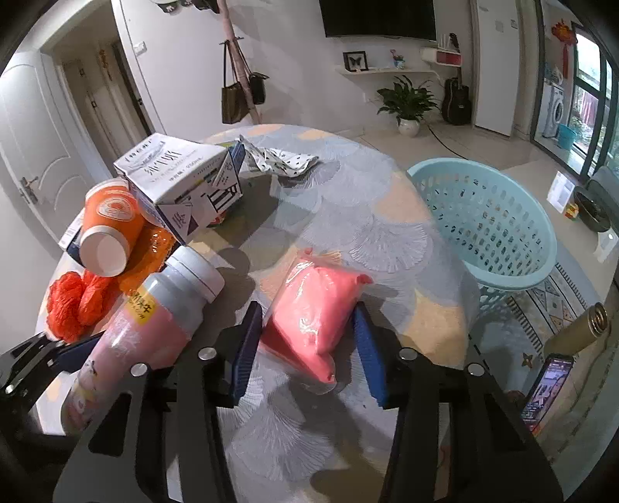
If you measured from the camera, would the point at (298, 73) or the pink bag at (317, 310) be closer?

the pink bag at (317, 310)

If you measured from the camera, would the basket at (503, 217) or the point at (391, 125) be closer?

the basket at (503, 217)

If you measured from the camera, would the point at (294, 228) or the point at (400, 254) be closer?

the point at (400, 254)

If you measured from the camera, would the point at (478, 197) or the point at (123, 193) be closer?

the point at (123, 193)

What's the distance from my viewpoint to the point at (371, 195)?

184 millimetres

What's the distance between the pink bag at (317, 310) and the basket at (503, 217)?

434 millimetres

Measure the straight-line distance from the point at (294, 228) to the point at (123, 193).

195 millimetres

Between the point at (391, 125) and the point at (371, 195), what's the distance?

2084 millimetres

